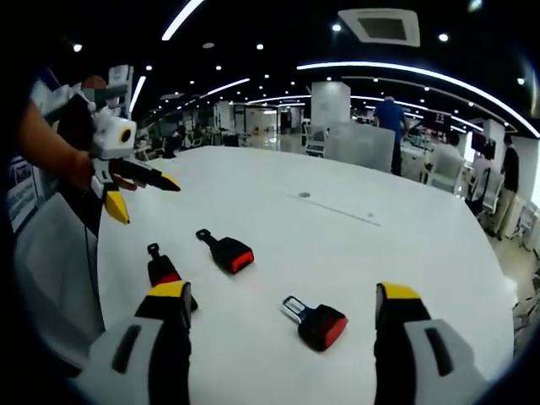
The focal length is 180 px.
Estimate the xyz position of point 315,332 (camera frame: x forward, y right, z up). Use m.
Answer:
(0.162, 0.044, -0.141)

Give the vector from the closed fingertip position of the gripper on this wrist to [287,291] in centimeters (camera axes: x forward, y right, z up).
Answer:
(11.9, 1.3, -6.4)

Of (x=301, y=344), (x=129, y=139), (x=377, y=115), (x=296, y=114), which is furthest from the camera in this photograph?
(x=296, y=114)

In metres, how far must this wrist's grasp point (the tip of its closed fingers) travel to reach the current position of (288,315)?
0.118

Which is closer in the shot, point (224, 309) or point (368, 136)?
point (224, 309)

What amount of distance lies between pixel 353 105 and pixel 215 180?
651.0 centimetres

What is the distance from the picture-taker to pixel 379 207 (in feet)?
1.610

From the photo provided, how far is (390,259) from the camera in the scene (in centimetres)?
29.4

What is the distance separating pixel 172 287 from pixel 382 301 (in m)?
0.123

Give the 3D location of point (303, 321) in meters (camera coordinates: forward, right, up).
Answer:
(0.178, 0.032, -0.136)

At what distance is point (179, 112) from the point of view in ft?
16.164

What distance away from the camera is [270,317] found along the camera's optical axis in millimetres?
204

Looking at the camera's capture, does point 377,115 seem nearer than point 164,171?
No

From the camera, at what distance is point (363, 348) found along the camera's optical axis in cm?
14.9

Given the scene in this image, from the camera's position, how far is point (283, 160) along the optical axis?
100.8 cm

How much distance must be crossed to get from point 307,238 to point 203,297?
0.233 m

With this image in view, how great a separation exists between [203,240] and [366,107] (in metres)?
6.788

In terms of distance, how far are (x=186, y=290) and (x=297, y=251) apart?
0.256 meters

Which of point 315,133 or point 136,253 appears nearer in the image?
point 136,253

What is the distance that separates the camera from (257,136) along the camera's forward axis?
573.8 cm

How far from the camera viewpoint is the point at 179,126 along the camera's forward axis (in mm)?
4956

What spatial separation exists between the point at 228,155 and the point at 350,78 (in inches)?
195.30

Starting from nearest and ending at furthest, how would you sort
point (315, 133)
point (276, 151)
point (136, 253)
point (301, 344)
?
point (301, 344)
point (136, 253)
point (276, 151)
point (315, 133)

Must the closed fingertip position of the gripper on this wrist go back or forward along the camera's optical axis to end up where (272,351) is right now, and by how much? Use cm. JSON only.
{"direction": "forward", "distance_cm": 3.3}

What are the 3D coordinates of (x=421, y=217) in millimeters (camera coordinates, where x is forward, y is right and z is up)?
(441, 476, -33)

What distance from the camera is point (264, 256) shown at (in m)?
0.314

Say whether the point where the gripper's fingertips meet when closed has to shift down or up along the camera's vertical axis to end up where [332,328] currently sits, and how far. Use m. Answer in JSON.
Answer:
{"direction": "down", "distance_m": 0.072}
